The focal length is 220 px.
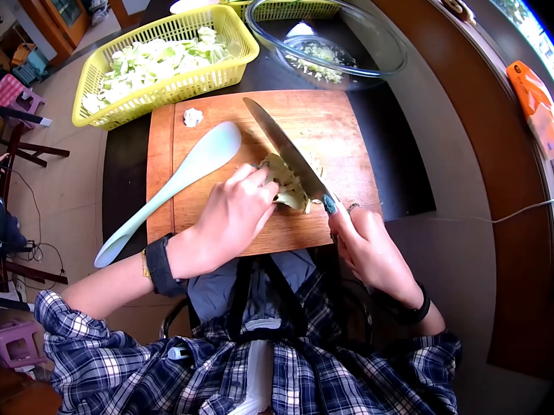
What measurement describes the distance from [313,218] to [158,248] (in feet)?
0.655

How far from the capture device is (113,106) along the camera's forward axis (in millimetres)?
250

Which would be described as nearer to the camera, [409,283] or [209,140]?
[409,283]

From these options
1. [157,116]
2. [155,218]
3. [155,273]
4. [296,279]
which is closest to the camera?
[155,273]

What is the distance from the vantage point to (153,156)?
0.978ft

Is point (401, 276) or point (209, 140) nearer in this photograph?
point (401, 276)

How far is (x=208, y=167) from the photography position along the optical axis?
0.978 ft

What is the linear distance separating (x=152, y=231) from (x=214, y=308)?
0.326 meters

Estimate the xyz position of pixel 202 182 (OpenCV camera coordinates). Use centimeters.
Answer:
(-10.4, -3.5, 29.8)

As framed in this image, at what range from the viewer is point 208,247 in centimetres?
20.3

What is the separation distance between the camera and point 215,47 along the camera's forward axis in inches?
12.63

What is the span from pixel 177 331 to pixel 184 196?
79.7 centimetres

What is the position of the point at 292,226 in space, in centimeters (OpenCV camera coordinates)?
(2.1, 2.5, 29.8)

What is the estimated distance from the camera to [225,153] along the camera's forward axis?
0.306m

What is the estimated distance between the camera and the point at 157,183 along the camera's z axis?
0.291 meters

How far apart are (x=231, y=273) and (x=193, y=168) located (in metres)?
0.322

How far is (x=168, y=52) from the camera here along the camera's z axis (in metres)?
0.313

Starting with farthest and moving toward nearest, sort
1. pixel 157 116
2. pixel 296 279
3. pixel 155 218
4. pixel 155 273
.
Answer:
pixel 296 279 > pixel 157 116 > pixel 155 218 > pixel 155 273

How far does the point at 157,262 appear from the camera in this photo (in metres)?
0.189

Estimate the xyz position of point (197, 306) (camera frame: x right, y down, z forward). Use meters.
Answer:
(-0.207, 0.262, 0.522)

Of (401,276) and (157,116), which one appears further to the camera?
(157,116)

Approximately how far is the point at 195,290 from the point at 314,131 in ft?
1.535

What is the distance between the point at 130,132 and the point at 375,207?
1.509 ft
